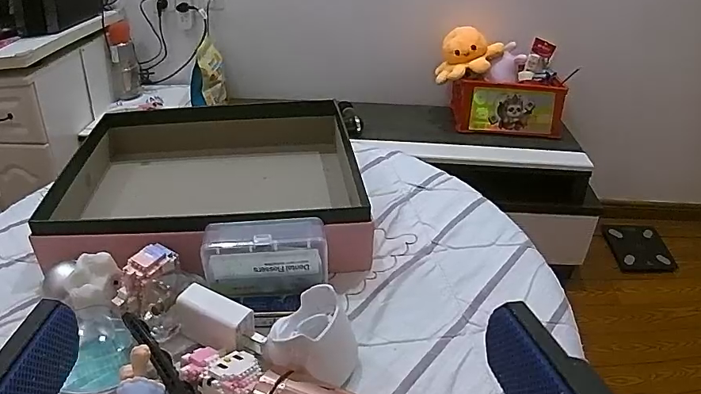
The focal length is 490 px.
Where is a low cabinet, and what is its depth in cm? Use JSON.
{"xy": [487, 148], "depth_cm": 122.9}
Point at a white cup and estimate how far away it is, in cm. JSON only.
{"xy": [317, 334], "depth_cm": 30.0}
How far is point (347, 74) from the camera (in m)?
1.534
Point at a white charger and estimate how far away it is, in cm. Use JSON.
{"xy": [214, 312], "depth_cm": 30.8}
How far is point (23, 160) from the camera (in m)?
1.271
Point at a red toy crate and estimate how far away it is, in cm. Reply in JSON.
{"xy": [511, 109], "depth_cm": 126.6}
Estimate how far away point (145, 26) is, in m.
1.578
